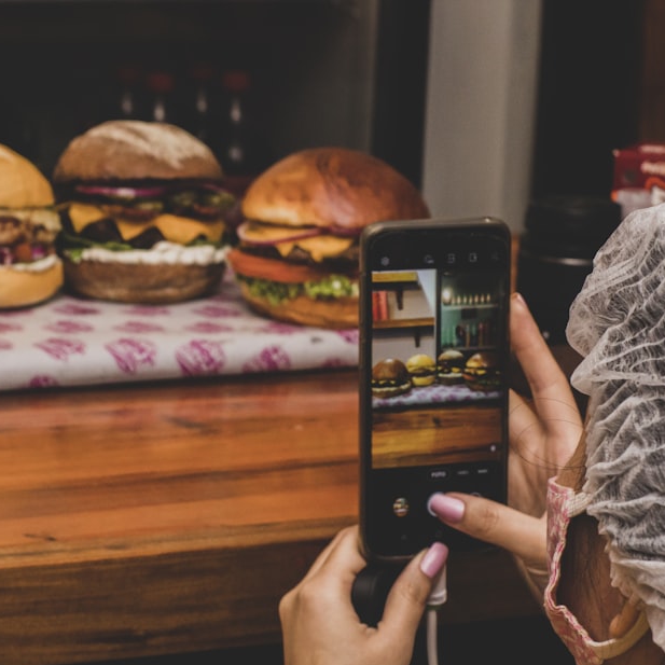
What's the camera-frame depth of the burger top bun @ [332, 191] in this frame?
52.2 in
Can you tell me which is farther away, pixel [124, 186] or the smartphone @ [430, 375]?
pixel [124, 186]
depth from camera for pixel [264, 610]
39.7 in
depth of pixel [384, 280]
35.8 in
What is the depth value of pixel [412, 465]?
36.2 in
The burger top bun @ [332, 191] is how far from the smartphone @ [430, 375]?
16.7 in
